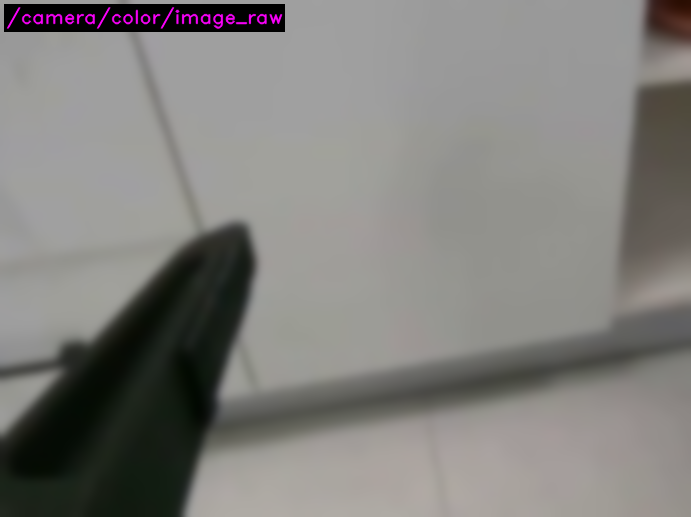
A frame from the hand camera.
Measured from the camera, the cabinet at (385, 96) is 627 mm away.
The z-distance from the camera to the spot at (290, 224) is 691 mm.
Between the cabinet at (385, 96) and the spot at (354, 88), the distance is 25 mm.
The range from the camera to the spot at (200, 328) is 110 mm.
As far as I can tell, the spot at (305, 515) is 810 mm from the camera.
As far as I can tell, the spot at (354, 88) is 622 mm from the camera.
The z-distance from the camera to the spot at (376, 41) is 600 mm.
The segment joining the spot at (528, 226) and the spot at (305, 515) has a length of 375 mm.
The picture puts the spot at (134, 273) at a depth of 708 mm.
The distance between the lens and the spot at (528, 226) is 715 mm.
